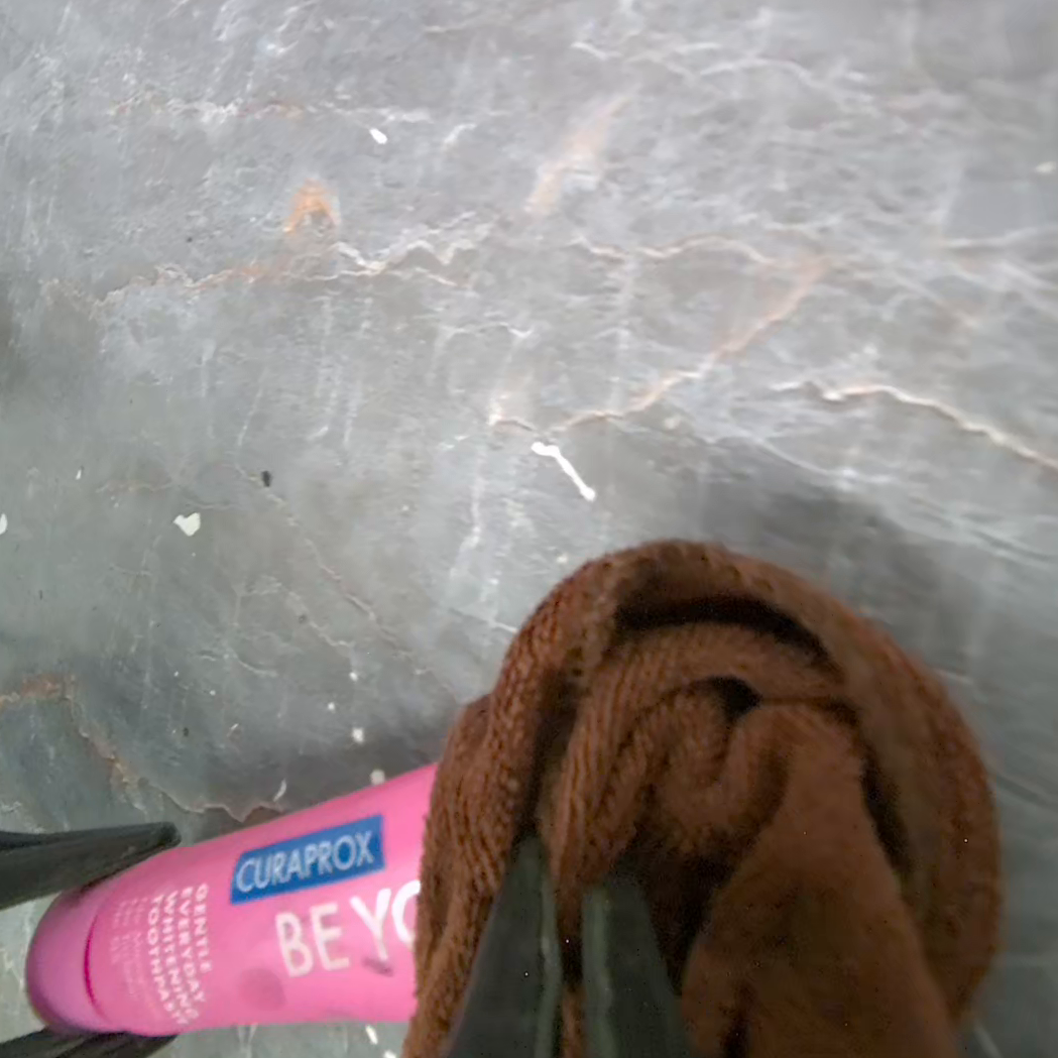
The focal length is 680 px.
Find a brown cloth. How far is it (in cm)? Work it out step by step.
Pixel: (716, 738)
Endpoints: (430, 811), (992, 811)
Apparent span = 992 - 430 = 562 px
Real span ≈ 7.2 cm
Distance from the camera = focal length · real span / apparent span = 680 · 7.2 / 562 = 8.7 cm
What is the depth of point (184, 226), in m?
0.20
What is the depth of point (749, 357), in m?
0.11
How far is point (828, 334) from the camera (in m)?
0.10
